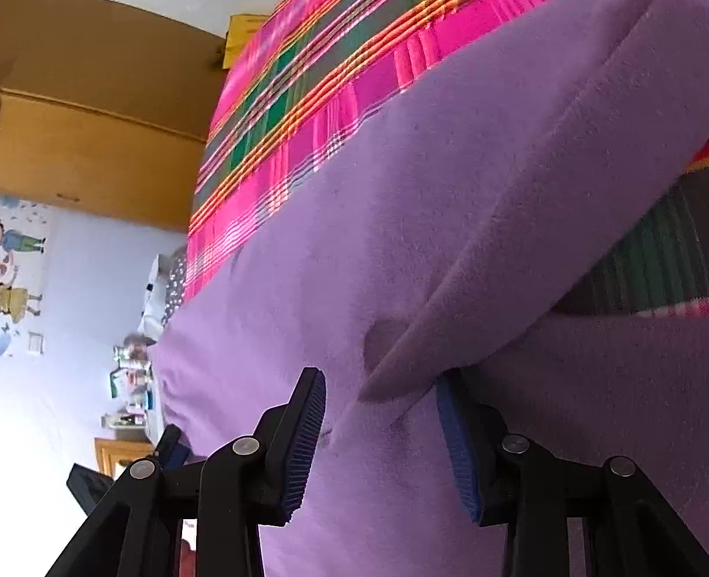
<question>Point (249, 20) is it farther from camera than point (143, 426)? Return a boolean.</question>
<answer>False</answer>
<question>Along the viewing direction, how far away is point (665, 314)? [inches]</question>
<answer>About 3 inches</answer>
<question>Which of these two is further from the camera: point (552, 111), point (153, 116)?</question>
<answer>Point (153, 116)</answer>
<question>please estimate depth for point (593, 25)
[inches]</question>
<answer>About 3 inches</answer>
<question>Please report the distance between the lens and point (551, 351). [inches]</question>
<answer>About 4 inches</answer>
